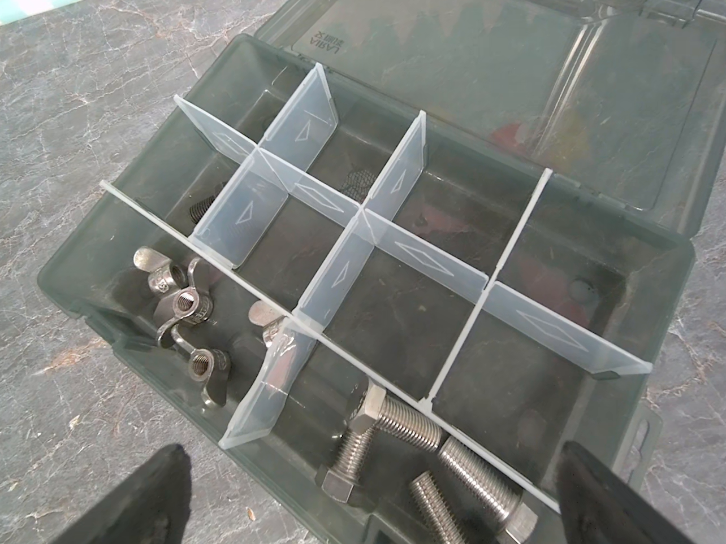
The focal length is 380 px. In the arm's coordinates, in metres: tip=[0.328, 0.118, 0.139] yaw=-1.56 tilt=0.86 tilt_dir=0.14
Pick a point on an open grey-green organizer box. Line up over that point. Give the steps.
Open grey-green organizer box: pixel (74, 282)
Where the gripper would land: (401, 444)
Offset right in the picture: about -0.198 m
Offset up in the picture: about 0.086 m
Picture right, in the arm's axes = (cos(yaw), sin(yaw)) = (cos(-1.56), sin(-1.56)) = (0.011, -1.000)
Picture up, in the arm's axes = (-sin(yaw), cos(yaw)) = (1.000, 0.011)
Move = offset right * picture right + offset up * picture up = -0.198 * (0.011, -1.000) + 0.086 * (1.000, 0.011) = (0.084, 0.199) m
Goal = tip + move = (0.328, 0.118) + (0.084, 0.199) = (0.412, 0.317) m
Distance to move = sqrt(0.084^2 + 0.199^2) = 0.216 m
Lined up to begin with (within 0.02 m)? 0.216 >= 0.02, so no
